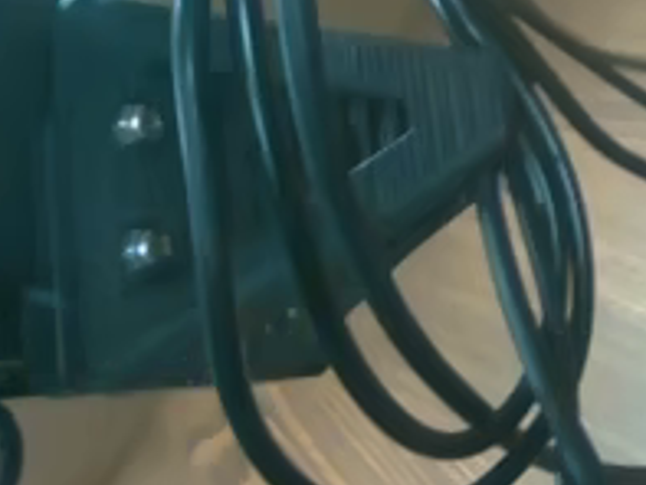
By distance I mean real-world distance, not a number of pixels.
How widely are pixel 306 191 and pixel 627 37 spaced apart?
2.203 ft

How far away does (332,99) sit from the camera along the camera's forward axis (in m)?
0.169

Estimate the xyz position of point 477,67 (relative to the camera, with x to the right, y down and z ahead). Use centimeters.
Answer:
(2.4, -2.7, 16.2)

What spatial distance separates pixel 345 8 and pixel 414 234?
0.909 meters

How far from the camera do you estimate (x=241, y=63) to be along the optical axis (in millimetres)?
177

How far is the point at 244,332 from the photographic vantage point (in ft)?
0.606

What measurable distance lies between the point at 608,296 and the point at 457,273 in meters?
0.163

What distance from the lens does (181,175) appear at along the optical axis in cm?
18.1

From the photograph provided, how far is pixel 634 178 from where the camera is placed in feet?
2.282

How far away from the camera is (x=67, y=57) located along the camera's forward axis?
0.603ft

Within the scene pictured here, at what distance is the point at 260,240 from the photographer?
0.175 metres

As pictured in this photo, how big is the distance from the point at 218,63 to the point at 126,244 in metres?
0.032

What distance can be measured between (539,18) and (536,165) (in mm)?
758

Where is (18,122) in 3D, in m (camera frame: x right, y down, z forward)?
(-0.048, -0.020, 0.184)

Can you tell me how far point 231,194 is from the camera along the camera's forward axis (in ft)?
0.576

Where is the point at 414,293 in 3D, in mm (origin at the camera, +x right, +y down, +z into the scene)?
(74, 39, 833)

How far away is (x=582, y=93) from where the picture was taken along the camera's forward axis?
2.594 ft
